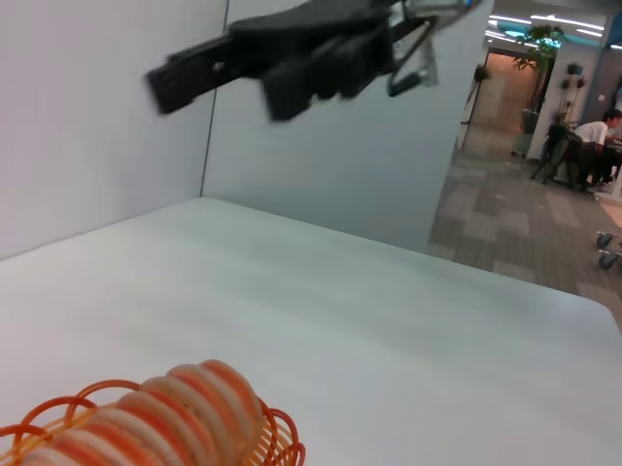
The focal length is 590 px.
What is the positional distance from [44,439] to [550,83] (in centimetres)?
534.2

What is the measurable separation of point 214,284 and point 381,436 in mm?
249

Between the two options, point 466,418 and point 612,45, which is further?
point 612,45

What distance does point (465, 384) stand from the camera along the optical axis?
48.0 cm

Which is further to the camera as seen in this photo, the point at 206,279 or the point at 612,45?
the point at 612,45

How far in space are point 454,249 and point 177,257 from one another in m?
2.503

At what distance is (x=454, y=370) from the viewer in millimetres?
500

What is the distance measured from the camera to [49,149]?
22.19 inches

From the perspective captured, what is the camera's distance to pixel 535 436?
427 mm

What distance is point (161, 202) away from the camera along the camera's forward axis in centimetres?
78.8

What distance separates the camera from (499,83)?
5005 mm

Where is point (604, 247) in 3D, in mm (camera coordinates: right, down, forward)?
(1811, 66, 3609)

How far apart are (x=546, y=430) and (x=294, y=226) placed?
46.1cm

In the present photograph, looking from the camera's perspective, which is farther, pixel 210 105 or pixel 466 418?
pixel 210 105

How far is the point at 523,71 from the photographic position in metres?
4.969

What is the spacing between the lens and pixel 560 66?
16.168ft

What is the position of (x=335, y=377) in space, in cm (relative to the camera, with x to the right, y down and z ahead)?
(2.4, 10.8, 45.4)

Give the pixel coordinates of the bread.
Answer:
[165, 418]
